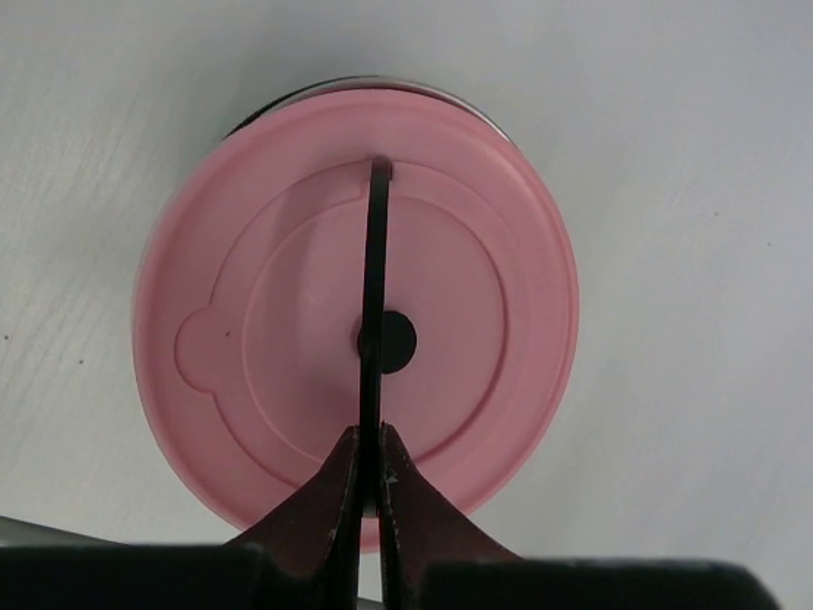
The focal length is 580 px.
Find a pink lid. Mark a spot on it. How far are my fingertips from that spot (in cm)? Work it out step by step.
Where the fingertips would meet: at (368, 434), depth ≈ 14.9 cm
Pink lid: at (247, 293), depth ≈ 14.7 cm
Ahead = object depth - fingertip depth = 14.7 - 14.9 = -0.2 cm
Right of the fingertips ≈ -3.1 cm
Down from the fingertips ≈ -3.6 cm
Distance = sqrt(ahead^2 + right^2 + down^2) = sqrt((-0.2)^2 + (-3.1)^2 + (-3.6)^2) = 4.8 cm
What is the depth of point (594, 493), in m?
0.317
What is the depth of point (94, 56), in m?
0.183
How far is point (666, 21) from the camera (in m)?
0.242
